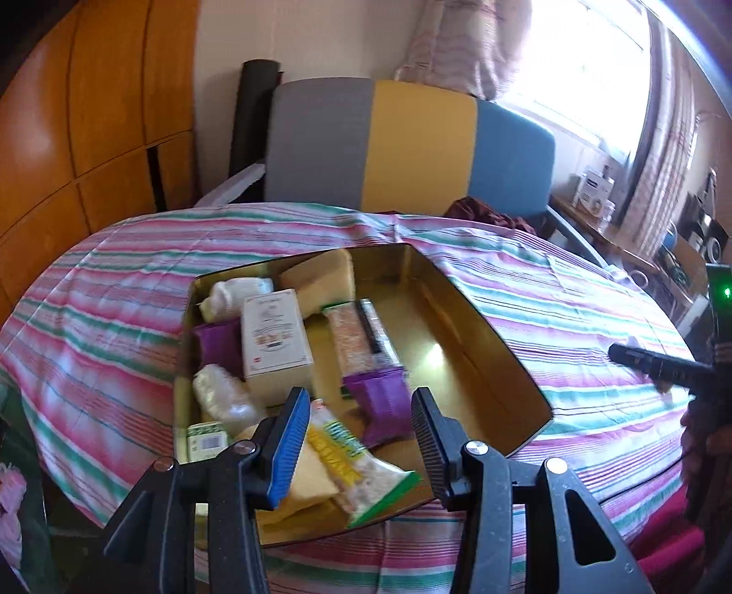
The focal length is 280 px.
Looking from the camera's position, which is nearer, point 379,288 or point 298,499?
point 298,499

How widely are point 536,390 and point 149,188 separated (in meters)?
1.322

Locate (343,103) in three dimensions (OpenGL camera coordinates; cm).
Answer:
(-5.9, 76.1, -78.0)

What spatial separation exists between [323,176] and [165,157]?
2.359ft

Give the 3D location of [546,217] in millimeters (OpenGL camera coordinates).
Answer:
(766, 420, -918)

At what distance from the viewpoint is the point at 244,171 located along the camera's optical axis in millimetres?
826

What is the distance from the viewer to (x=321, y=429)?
19.0cm

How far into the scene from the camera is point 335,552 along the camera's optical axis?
0.146 meters

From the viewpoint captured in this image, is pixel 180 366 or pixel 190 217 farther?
pixel 190 217

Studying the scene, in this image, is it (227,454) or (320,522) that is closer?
(227,454)

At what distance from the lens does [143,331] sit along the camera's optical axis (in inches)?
10.94

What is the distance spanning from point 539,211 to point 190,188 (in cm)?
158.4

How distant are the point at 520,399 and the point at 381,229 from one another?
0.371 metres

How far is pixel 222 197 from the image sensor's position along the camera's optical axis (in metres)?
0.658

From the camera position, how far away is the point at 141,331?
0.910 feet

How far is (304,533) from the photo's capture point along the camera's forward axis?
0.154 meters

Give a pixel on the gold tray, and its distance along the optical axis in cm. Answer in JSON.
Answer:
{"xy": [481, 333], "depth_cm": 26.0}

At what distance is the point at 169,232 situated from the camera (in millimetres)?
458
